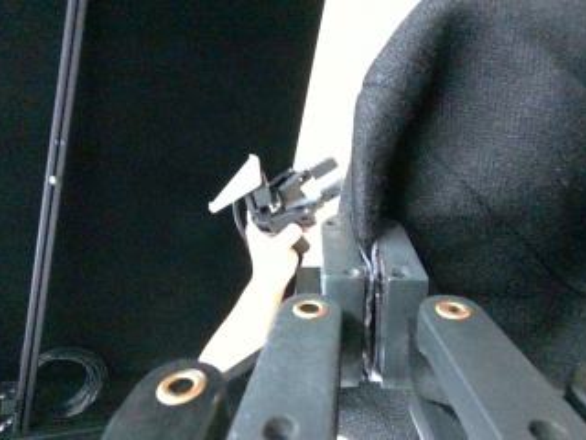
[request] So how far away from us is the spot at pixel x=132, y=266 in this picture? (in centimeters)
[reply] 133.3
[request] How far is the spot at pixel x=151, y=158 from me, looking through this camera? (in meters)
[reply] 1.259
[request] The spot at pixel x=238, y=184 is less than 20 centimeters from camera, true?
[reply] No.
